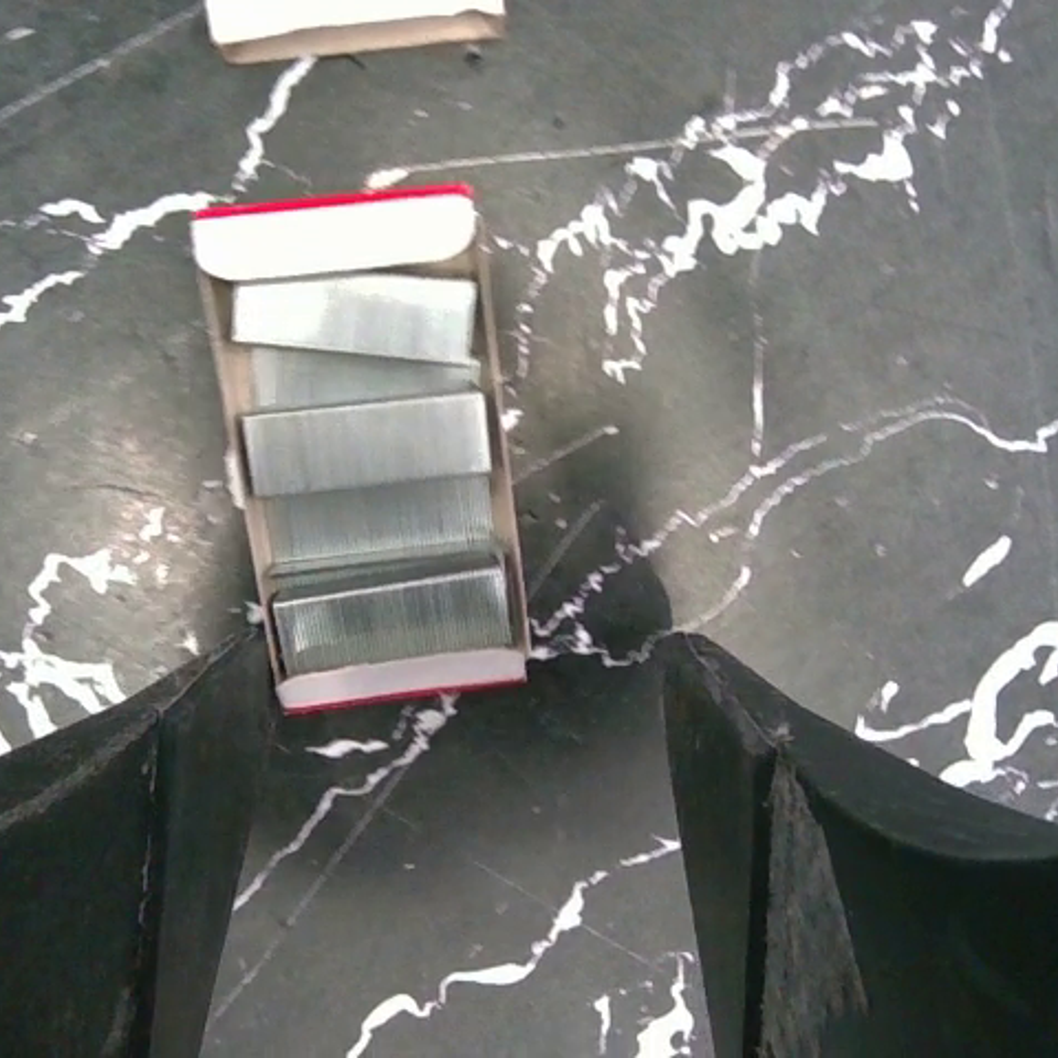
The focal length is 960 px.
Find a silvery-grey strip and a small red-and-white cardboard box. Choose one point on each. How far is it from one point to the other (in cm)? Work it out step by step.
Silvery-grey strip: at (380, 314), depth ≈ 13.6 cm
Small red-and-white cardboard box: at (406, 230), depth ≈ 13.2 cm
Difference across the image ≈ 1.1 cm
Depth difference = 13.6 − 13.2 = 0.4 cm
Total distance = √(difference across the image² + depth difference²) = √(1.1² + 0.4²) = 1.2 cm
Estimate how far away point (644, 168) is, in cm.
14.3
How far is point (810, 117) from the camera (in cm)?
14.4
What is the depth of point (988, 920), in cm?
5.1
